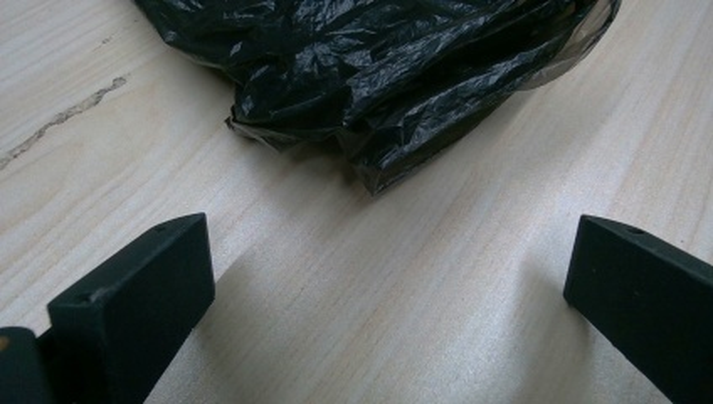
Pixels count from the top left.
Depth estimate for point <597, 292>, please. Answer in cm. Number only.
7.9
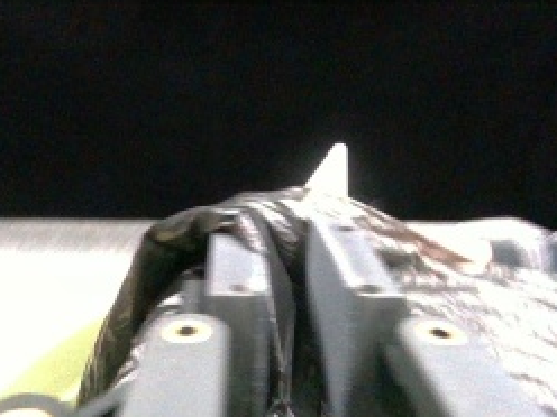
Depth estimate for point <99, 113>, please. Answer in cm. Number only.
129.0
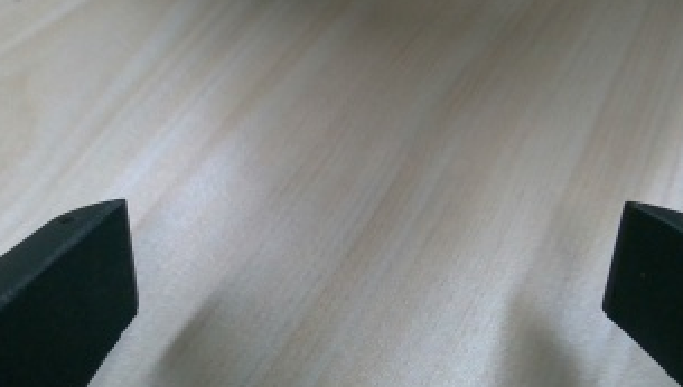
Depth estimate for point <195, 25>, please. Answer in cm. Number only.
15.1
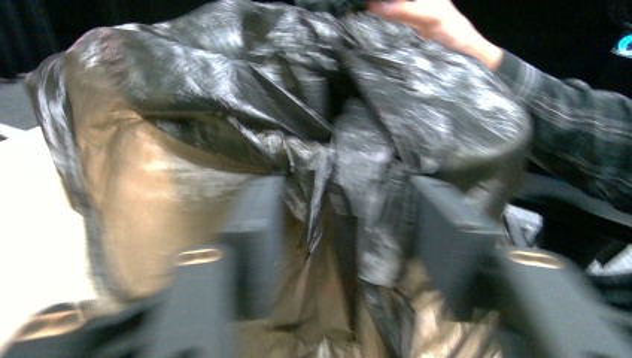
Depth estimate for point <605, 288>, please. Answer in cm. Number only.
39.2
